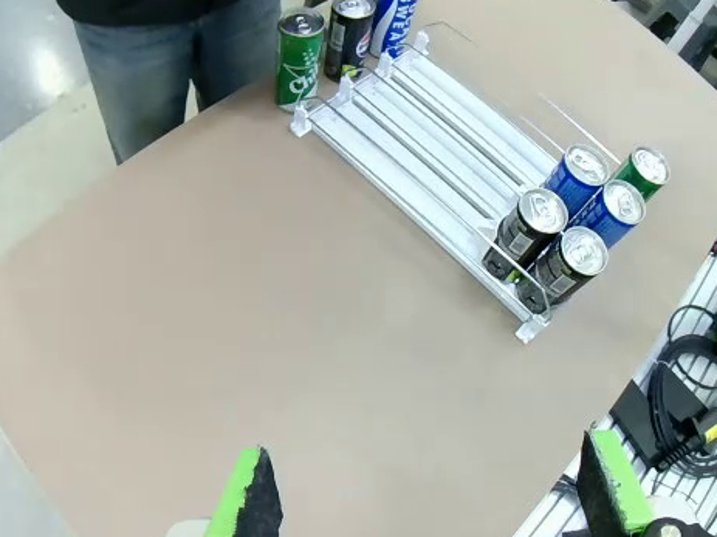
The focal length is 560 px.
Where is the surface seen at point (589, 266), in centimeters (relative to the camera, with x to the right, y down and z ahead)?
(22.1, -0.3, 50.8)

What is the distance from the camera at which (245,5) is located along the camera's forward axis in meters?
0.79

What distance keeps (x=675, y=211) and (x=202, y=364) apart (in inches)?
26.36

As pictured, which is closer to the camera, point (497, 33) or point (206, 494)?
point (206, 494)

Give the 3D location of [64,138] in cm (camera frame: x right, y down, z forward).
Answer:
(-96.7, -43.4, 163.9)

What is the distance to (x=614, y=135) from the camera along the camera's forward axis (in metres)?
0.76

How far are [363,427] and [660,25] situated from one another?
2.39 meters

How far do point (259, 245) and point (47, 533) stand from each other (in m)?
1.13

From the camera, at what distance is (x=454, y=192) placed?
26.04 inches

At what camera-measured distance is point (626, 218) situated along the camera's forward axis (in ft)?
1.70

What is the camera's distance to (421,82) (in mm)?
733

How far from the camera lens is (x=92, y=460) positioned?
480mm

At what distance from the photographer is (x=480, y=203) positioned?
660mm

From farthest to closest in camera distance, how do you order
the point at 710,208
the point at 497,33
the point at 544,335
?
the point at 497,33, the point at 710,208, the point at 544,335

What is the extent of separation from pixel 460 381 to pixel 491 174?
0.881 feet

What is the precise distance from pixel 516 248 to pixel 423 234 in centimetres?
12.3

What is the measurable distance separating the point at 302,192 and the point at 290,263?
91 mm

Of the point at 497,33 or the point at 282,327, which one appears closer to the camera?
the point at 282,327

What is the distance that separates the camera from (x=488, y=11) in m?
0.84

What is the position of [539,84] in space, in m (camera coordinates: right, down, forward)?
(0.268, -0.279, 0.781)

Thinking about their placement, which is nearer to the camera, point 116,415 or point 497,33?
point 116,415

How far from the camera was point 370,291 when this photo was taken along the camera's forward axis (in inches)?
23.54

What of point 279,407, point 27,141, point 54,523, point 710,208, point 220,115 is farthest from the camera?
point 27,141
